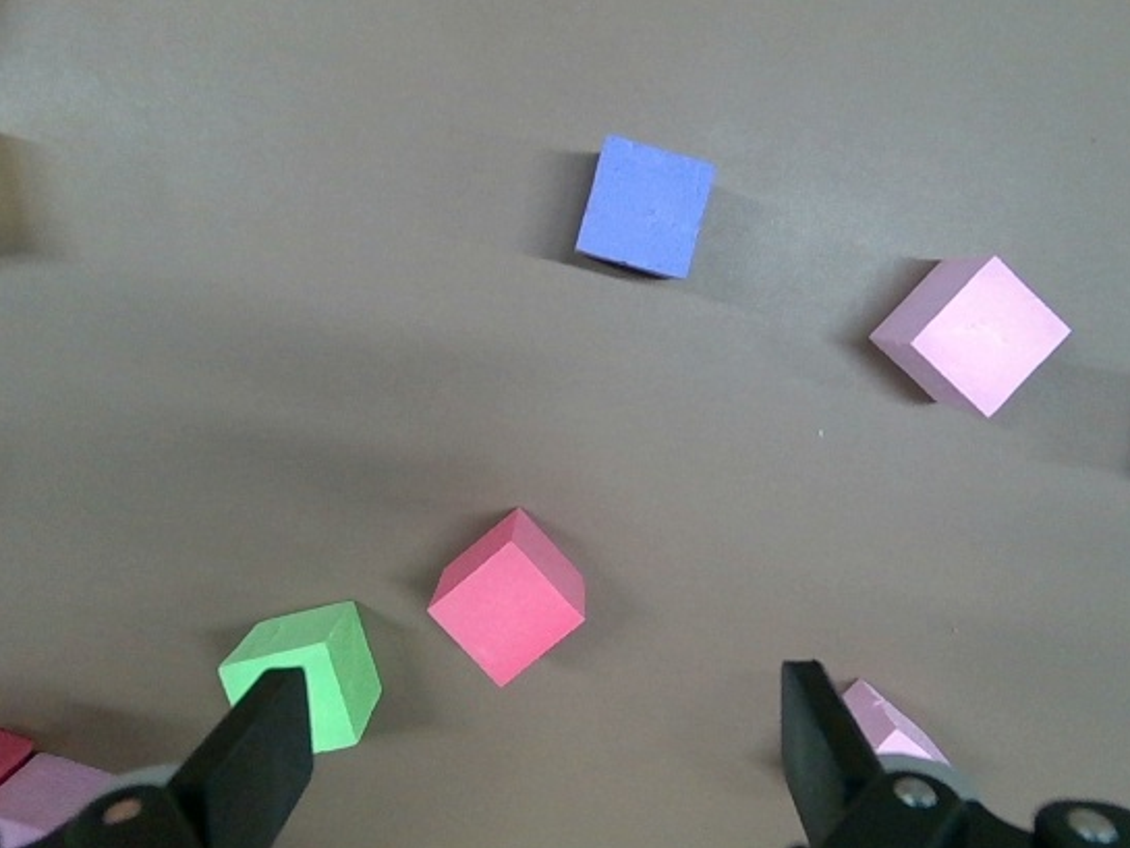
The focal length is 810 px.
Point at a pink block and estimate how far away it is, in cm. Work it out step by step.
Position in the image: (509, 596)
Edge pixels: (458, 643), (561, 553)
Span in pixels = √((561 − 458)² + (643 − 553)²) = 137 px
Physical span ≈ 7.5 cm
Distance from the camera = focal length × physical span ÷ span in pixels = 810 × 7.5 ÷ 137 = 44.3 cm
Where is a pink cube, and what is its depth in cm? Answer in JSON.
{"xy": [892, 735], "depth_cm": 43.8}
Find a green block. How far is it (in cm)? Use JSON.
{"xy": [320, 641], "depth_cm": 42.5}
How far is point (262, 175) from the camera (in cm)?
44.9
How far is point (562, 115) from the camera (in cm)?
45.0
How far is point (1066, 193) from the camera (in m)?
0.464
